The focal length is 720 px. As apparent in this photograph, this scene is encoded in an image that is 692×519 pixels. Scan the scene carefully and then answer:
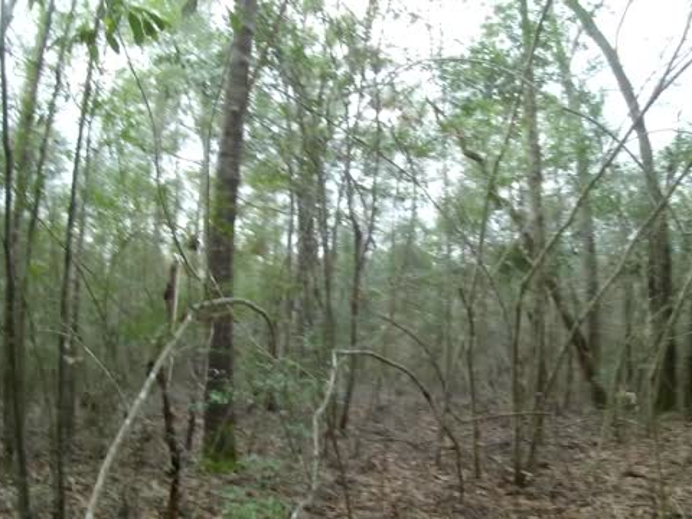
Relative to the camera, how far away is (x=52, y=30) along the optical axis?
5213mm

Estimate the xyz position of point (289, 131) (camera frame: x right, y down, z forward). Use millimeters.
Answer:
(-529, -1189, 6696)

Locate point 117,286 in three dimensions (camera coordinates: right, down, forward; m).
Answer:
(-1.99, 0.23, 6.33)

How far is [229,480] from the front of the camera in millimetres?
6790

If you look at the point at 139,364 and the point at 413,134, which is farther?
the point at 413,134

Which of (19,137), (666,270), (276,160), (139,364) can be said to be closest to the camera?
(19,137)

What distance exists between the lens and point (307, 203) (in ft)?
23.6

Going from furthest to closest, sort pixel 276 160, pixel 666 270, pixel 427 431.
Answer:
pixel 427 431 → pixel 666 270 → pixel 276 160

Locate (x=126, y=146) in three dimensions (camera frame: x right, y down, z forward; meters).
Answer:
(-1.78, -0.92, 5.87)

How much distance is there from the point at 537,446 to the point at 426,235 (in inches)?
172

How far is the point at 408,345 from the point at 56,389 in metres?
9.28

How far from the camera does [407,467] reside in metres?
8.66

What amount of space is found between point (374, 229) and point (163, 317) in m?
3.93

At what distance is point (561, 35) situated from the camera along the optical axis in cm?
881

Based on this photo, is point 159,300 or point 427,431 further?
point 427,431

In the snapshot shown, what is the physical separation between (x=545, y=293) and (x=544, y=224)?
1215 mm

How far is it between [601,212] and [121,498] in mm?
6254

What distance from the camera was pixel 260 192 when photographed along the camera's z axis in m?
7.71

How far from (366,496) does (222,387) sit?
212 cm

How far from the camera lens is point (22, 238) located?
18.8 feet

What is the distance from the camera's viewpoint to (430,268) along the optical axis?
36.4ft

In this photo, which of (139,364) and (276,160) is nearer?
(139,364)

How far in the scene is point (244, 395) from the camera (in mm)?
5583
